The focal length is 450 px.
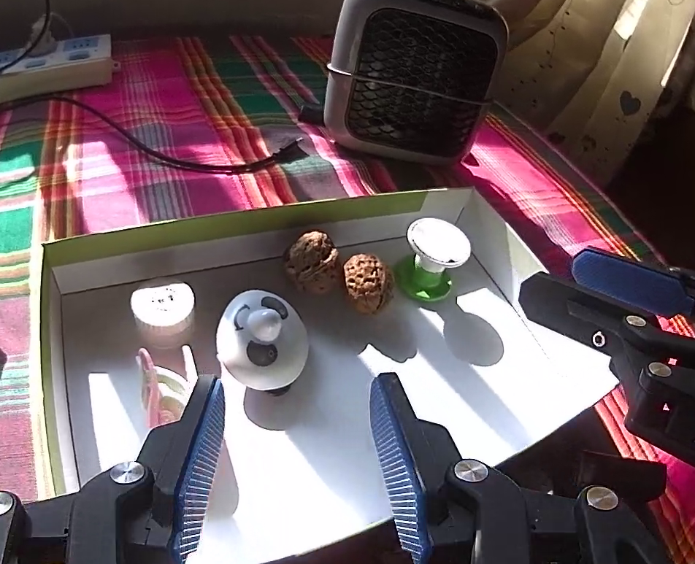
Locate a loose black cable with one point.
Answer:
(181, 163)

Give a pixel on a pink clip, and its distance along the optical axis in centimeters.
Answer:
(166, 384), 15.8 centimeters

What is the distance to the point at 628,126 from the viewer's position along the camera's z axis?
29.68 inches

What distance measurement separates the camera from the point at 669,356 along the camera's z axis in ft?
0.345

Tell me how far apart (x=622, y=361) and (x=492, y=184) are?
261 millimetres

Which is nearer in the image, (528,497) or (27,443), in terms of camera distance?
(528,497)

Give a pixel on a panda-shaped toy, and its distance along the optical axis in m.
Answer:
(262, 338), 0.178 m

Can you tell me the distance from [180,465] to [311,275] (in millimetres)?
135

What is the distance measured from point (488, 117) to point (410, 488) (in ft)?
1.504

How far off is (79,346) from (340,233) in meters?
0.145

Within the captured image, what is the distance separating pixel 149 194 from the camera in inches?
9.63

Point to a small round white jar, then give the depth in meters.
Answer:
(163, 311), 0.175 meters

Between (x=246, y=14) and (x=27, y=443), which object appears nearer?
(x=27, y=443)

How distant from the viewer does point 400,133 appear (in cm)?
30.6

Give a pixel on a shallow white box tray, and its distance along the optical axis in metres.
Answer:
(443, 403), 0.202 metres

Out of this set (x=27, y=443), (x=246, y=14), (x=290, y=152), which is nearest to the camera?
(x=27, y=443)

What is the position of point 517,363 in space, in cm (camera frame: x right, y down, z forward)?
(9.2, 4.4, 22.8)

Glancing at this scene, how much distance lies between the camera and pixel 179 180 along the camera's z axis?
256 mm

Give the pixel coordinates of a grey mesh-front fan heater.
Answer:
[414, 74]

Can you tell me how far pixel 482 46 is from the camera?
0.863ft

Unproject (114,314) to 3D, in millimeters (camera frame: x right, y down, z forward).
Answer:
(-107, 15, 187)

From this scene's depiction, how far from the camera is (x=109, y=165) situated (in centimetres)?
25.4

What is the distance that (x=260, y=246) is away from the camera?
0.224m
